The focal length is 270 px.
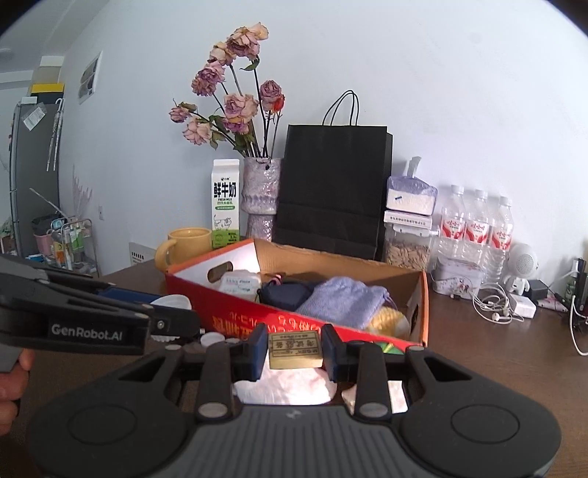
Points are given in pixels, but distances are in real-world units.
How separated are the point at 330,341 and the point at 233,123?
1.937 ft

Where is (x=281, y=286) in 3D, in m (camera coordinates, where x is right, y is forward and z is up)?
(-0.018, 0.376, -0.030)

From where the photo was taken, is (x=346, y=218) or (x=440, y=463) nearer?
(x=440, y=463)

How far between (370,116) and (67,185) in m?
2.383

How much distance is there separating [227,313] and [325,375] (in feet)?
0.427

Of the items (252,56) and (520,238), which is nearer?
(252,56)

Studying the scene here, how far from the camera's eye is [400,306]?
441 mm

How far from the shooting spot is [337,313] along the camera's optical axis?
0.981 ft

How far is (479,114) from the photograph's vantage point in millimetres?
467

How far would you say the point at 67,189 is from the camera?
5.377ft

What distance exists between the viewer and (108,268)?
1.464 m

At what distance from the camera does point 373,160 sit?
0.525 meters

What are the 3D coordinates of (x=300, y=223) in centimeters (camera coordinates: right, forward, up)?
(1.4, 65.1, 10.0)

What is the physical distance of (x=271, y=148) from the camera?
712 millimetres

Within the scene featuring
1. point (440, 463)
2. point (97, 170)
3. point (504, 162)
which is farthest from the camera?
point (97, 170)

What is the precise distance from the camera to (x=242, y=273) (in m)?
0.420

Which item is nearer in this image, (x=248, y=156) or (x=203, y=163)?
(x=248, y=156)

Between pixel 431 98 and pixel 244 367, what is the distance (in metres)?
0.701

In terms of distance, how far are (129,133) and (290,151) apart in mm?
1009

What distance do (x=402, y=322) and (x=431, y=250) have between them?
12.61 inches

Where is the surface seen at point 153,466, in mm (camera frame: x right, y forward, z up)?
(-26, 35, -37)

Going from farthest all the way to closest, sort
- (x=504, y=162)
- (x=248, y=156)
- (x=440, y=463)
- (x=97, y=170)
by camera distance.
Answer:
(x=97, y=170)
(x=248, y=156)
(x=504, y=162)
(x=440, y=463)

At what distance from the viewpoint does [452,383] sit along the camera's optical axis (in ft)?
0.198
